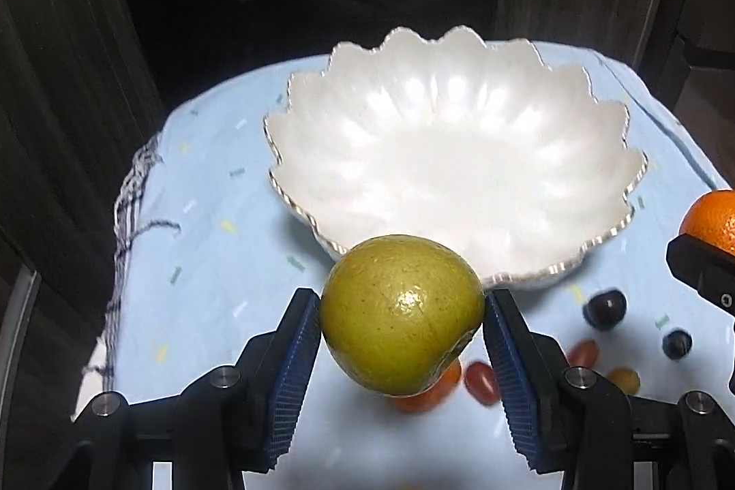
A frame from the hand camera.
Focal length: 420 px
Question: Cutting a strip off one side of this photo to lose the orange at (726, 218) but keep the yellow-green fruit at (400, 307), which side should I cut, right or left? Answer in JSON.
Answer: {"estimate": "right"}

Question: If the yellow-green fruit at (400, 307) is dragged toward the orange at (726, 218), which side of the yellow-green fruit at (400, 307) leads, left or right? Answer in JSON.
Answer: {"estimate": "right"}

